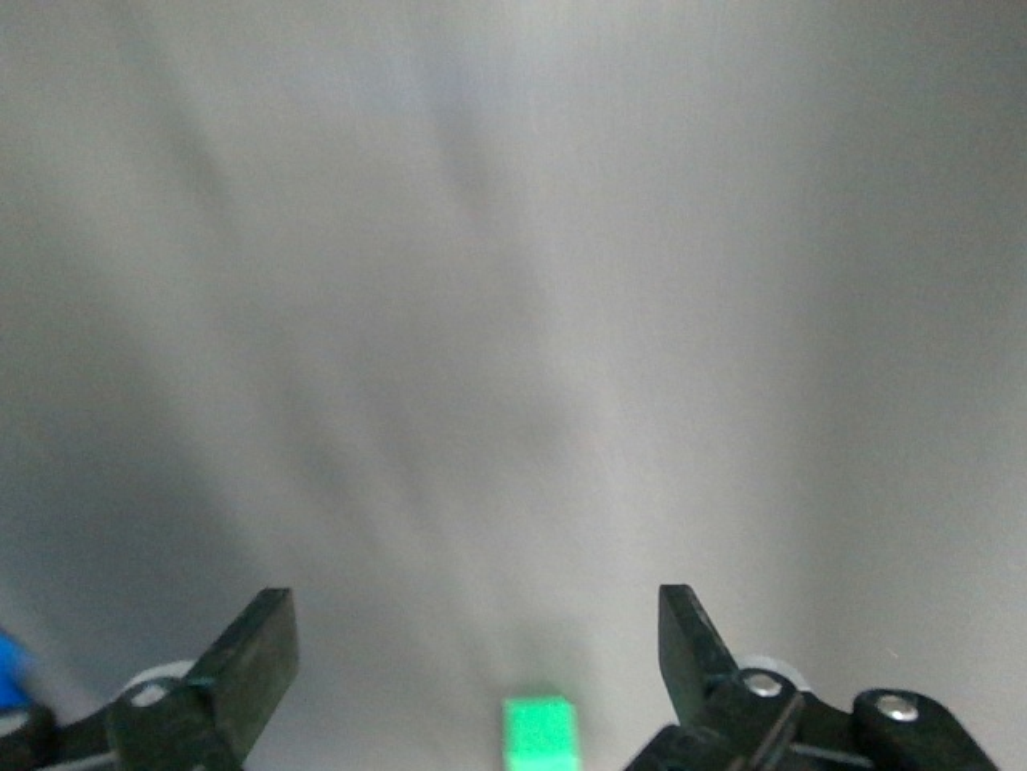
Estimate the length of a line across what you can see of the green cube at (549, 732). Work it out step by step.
Physical size: about 4.2 cm
Edges: (503, 732), (578, 732)
Apparent size = 578 - 503 = 75 px
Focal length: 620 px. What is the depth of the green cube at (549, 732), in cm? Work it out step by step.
Distance = focal length * physical size / apparent size = 620 * 4.2 / 75 = 34.7 cm
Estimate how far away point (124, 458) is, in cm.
27.7
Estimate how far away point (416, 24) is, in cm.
20.8
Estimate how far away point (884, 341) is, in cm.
26.4
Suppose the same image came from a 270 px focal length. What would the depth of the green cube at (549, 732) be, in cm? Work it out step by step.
Distance = focal length * physical size / apparent size = 270 * 4.2 / 75 = 15.1 cm
